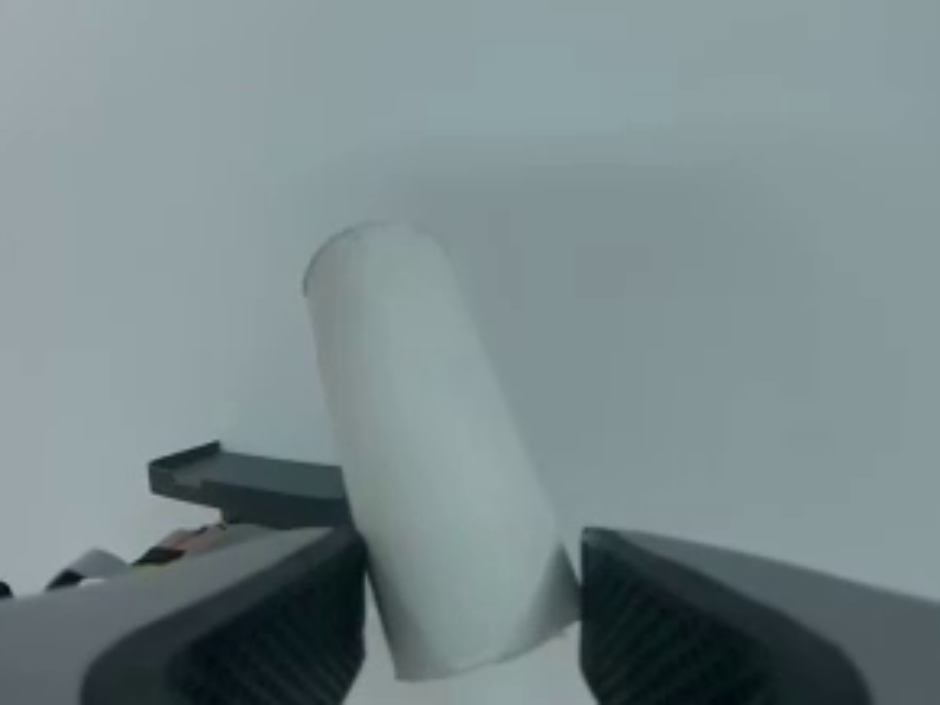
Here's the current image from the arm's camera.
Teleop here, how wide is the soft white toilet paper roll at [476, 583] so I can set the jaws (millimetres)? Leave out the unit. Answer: 42
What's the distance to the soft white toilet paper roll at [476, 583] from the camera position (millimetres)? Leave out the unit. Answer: 94
